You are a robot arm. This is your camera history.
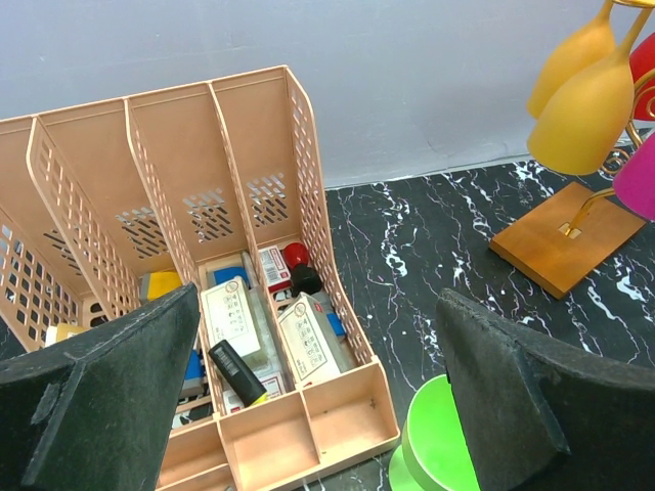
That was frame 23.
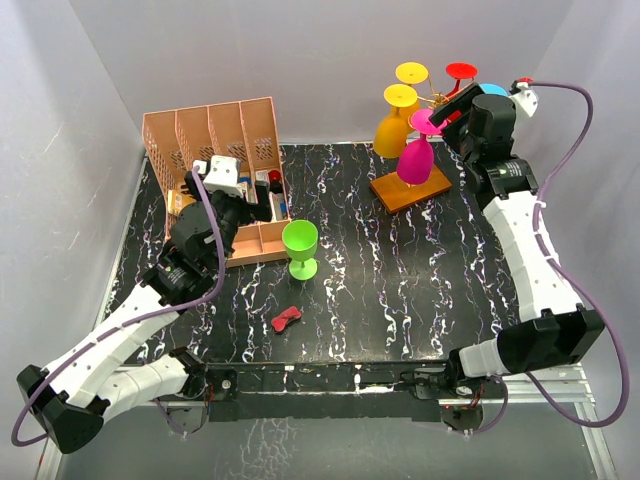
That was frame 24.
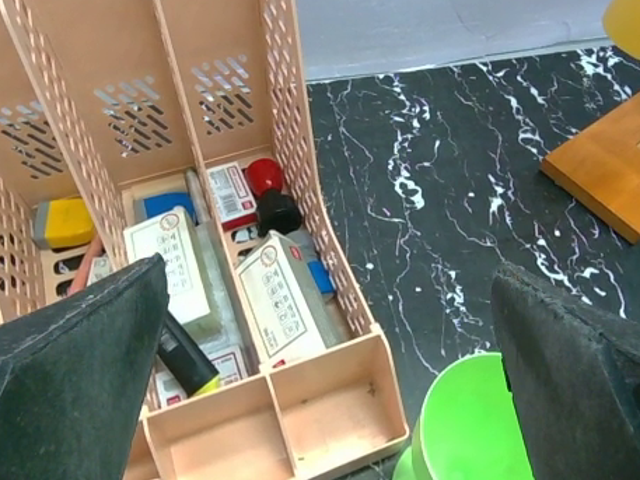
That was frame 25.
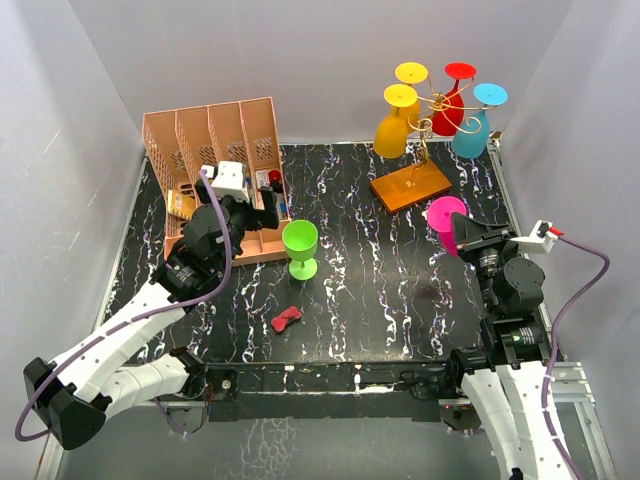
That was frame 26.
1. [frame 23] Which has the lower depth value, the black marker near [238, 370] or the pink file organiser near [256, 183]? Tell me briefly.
It looks like the black marker is nearer.
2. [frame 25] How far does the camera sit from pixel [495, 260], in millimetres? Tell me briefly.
Around 513 millimetres.
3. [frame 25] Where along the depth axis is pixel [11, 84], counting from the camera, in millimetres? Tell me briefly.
Roughly 413 millimetres.
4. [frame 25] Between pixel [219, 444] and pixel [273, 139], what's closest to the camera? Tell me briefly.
The nearer one is pixel [219, 444].
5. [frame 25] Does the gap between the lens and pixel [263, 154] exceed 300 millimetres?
yes
